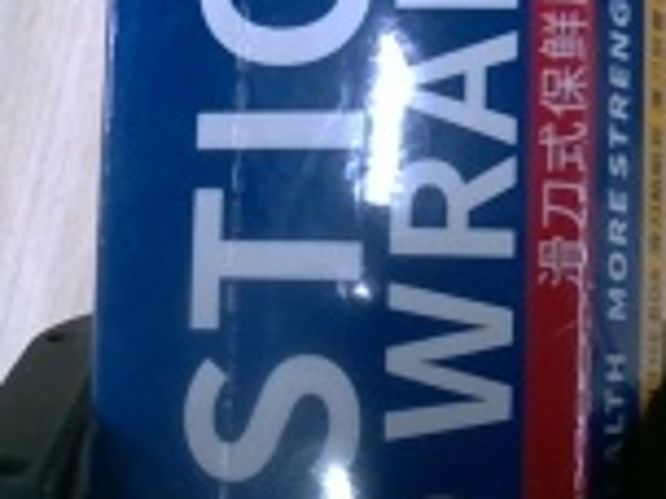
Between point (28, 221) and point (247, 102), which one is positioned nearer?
point (247, 102)

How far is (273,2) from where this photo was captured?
0.274 ft

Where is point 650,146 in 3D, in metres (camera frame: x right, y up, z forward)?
(0.027, 0.009, 0.085)

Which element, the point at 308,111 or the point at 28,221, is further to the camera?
the point at 28,221

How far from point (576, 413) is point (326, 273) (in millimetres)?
24

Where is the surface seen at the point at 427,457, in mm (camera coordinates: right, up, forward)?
(8, -17, 78)

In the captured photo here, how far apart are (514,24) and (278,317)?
1.26 inches

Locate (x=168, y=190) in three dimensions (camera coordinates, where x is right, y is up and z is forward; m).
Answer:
(-0.014, 0.005, 0.082)

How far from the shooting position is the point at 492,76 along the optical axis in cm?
8.3

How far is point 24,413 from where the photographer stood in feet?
0.262

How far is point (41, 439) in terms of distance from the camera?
0.246 ft

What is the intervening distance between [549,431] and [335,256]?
0.023 m

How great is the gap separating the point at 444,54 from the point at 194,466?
41 mm

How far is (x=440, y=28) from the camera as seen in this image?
8.3 centimetres

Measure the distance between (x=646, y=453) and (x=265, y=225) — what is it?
0.125ft

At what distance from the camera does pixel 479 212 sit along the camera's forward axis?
0.266 ft

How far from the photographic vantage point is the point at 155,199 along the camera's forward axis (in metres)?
0.082

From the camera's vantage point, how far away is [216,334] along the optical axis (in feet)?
0.263

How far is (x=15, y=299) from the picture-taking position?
0.660 ft

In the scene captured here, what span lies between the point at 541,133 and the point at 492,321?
0.016 m
